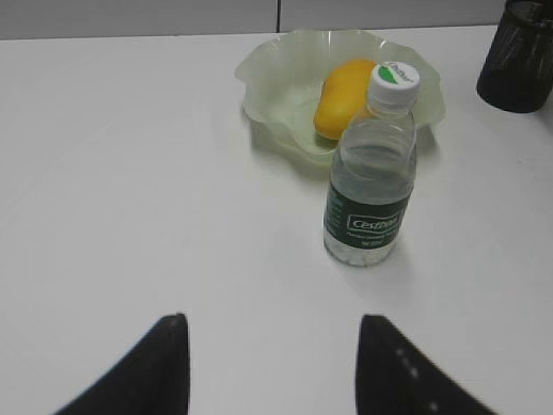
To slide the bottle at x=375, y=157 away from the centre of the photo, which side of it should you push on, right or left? Left.
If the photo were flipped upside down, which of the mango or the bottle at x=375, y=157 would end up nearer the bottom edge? The mango.
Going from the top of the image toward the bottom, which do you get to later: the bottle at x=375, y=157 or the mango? The bottle.
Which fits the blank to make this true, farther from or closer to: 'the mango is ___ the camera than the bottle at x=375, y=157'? Farther from.
